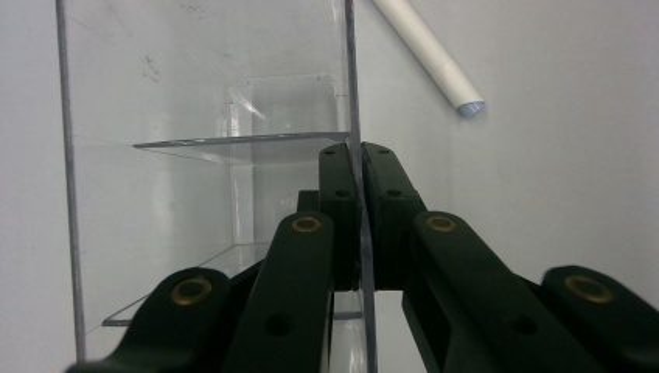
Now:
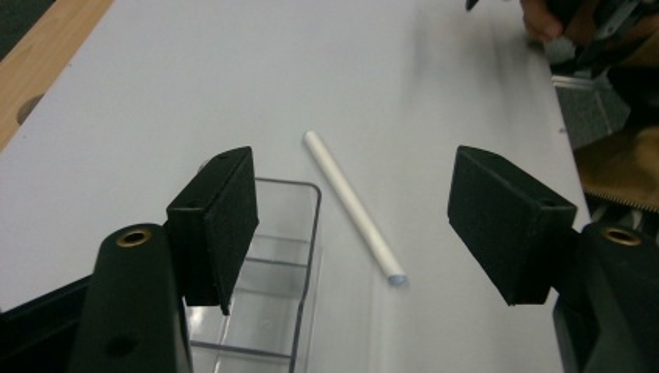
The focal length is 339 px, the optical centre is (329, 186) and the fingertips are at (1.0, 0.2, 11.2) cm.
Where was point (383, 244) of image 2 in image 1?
[446, 60]
